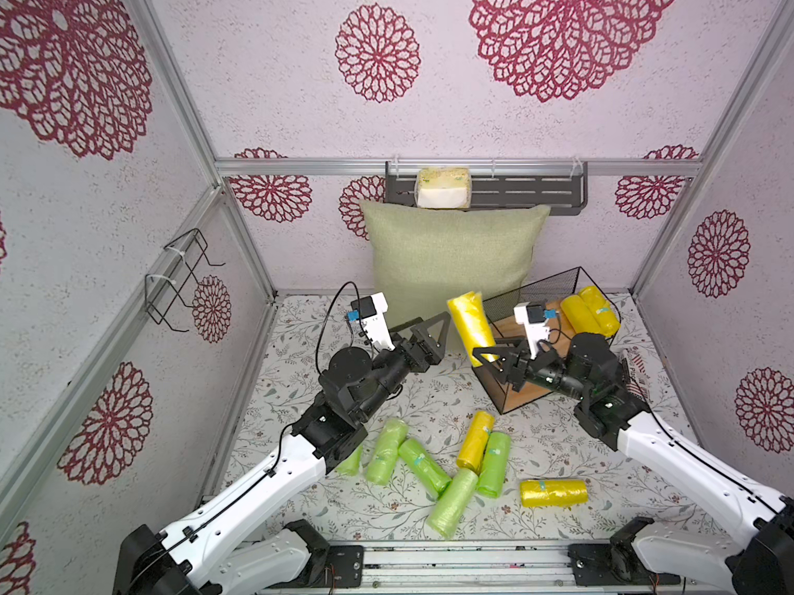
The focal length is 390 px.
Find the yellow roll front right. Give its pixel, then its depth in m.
(540, 493), 0.809 m
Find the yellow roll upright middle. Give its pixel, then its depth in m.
(479, 426), 0.909 m
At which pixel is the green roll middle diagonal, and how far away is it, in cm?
(419, 461), 84.4 cm
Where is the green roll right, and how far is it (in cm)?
(495, 454), 86.3 cm
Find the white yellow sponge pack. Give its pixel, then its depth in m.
(437, 188), 0.921 m
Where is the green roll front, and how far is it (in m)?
(449, 510), 0.795 m
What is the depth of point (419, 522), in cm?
81.0
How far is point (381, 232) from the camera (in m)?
0.877
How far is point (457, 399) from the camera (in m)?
1.001
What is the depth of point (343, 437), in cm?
52.6
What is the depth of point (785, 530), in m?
0.402
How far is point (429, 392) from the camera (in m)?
1.008
